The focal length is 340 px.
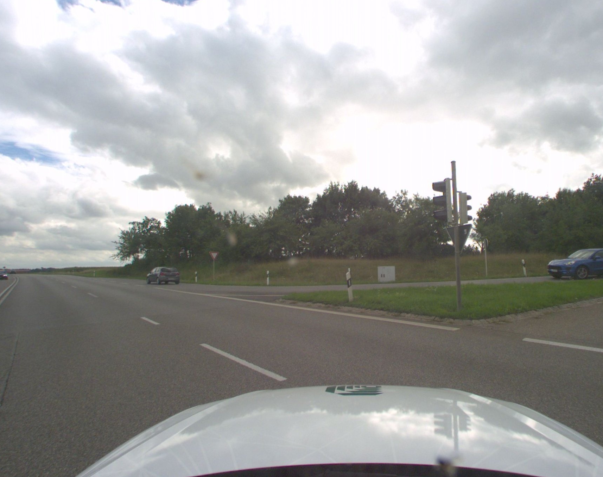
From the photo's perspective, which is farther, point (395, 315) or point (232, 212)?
point (232, 212)

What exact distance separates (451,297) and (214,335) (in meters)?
6.66

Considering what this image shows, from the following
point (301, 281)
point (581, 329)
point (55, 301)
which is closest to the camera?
point (581, 329)

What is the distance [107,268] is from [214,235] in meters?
30.8

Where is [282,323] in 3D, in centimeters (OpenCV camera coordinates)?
(-42, 205, 840)

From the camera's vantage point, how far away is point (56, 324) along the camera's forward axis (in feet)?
34.1

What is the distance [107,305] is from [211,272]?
28109 millimetres

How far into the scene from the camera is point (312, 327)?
7.68m

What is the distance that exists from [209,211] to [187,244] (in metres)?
7.53

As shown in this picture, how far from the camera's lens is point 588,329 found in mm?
5811

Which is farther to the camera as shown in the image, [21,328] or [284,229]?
[284,229]

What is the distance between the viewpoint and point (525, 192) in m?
44.9

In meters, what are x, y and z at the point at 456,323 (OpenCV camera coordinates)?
(3.45, 1.86, 7.08)

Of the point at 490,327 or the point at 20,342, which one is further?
the point at 20,342

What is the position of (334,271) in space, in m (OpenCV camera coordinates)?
(2.98, 2.88, 29.52)

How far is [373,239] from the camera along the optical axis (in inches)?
1417

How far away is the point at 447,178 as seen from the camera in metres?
8.39

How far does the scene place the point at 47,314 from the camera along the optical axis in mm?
12855

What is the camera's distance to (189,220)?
175ft

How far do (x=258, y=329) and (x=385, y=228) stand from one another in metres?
31.9

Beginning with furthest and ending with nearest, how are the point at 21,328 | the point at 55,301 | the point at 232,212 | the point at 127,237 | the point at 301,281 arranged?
the point at 127,237
the point at 232,212
the point at 301,281
the point at 55,301
the point at 21,328

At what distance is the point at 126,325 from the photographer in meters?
9.59

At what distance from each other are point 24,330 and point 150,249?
5435cm
